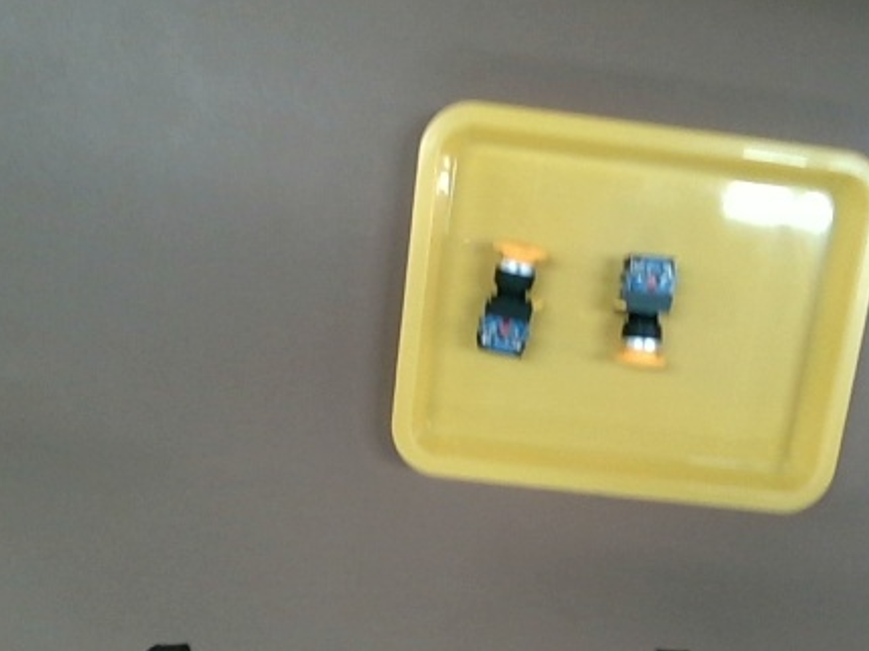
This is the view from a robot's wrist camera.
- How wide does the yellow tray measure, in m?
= 0.334
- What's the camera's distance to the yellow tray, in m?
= 0.578
